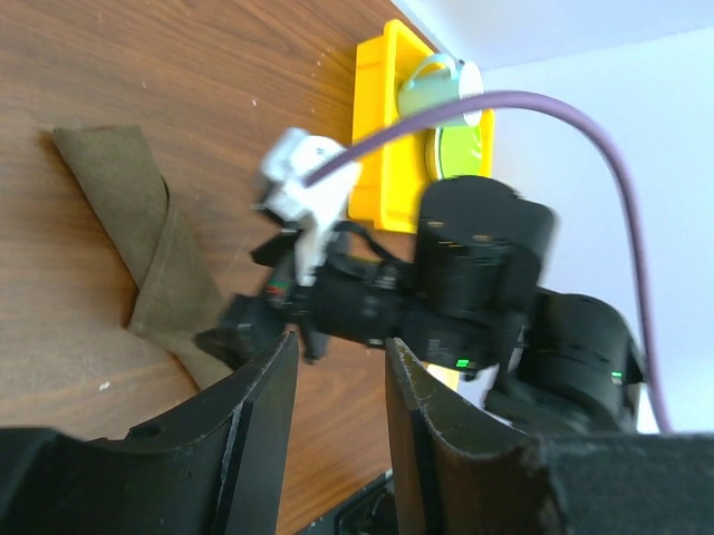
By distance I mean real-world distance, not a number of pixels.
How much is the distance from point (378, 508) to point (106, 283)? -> The distance of point (378, 508) from point (106, 283) is about 20.2 inches.
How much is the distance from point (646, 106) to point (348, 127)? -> The distance of point (646, 106) from point (348, 127) is about 20.3 inches.
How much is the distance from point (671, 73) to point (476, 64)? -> The distance of point (671, 73) from point (476, 64) is about 12.3 inches.
